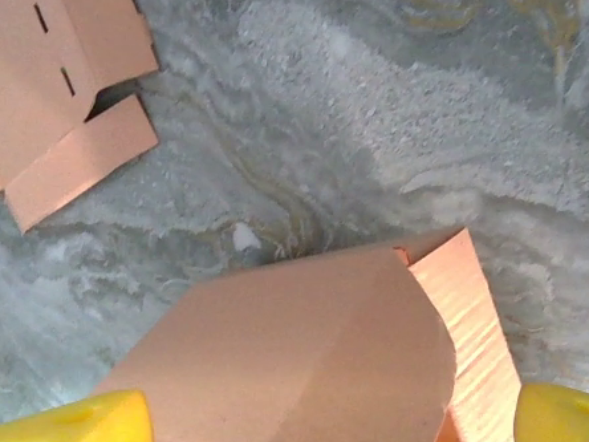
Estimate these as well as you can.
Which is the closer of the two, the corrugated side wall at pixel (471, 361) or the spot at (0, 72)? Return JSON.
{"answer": "corrugated side wall at pixel (471, 361)"}
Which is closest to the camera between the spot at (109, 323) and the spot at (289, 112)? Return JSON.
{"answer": "spot at (289, 112)"}
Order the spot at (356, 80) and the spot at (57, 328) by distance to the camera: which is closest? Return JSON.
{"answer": "spot at (356, 80)"}
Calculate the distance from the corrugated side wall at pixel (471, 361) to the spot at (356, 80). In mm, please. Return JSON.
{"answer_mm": 135}
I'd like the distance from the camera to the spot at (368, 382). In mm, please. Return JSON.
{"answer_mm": 148}
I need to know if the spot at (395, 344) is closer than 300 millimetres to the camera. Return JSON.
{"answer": true}
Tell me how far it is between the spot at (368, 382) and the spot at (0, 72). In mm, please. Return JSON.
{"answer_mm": 384}
